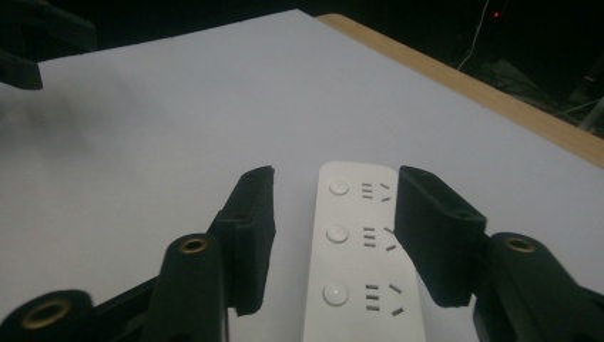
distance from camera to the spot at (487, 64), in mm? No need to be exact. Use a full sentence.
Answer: The spot at (487, 64) appears at a camera distance of 1772 millimeters.
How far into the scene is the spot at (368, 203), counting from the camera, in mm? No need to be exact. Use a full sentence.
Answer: In this image, the depth of the spot at (368, 203) is roughly 233 millimeters.
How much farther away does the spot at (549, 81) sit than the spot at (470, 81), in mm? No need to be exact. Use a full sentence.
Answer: The depth gap between the spot at (470, 81) and the farther spot at (549, 81) is 1130 millimeters.
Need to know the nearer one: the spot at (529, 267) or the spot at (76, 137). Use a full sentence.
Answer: Between the spot at (529, 267) and the spot at (76, 137), the lens is nearest to the spot at (529, 267).
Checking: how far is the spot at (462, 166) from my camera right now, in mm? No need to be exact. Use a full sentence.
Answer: The spot at (462, 166) appears at a camera distance of 319 millimeters.
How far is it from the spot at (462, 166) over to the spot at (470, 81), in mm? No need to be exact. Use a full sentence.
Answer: The distance of the spot at (462, 166) from the spot at (470, 81) is about 197 millimeters.
